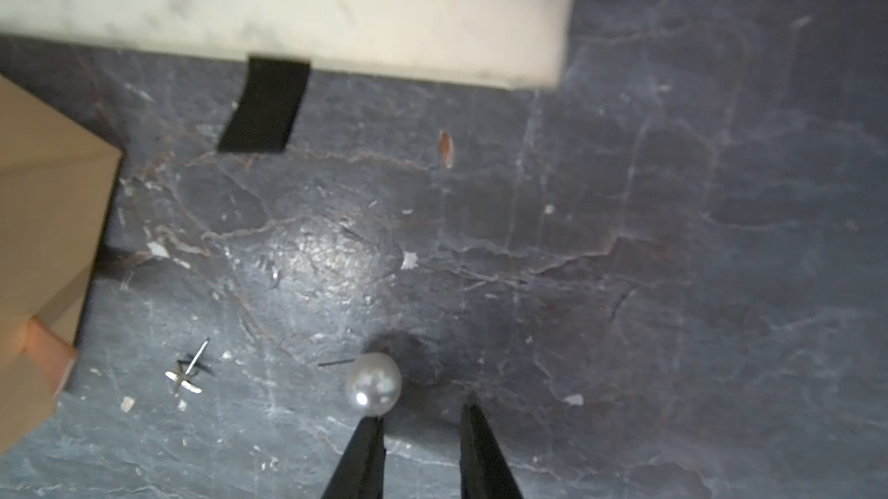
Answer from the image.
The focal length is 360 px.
What horizontal-and-vertical displacement aligns the gripper with the beige box at pixel <19, 173>, in m? Round it.

left 0.07 m and up 0.07 m

What's the z-distance of the beige box at pixel <19, 173> from the camera, in m? Round it.

0.06 m

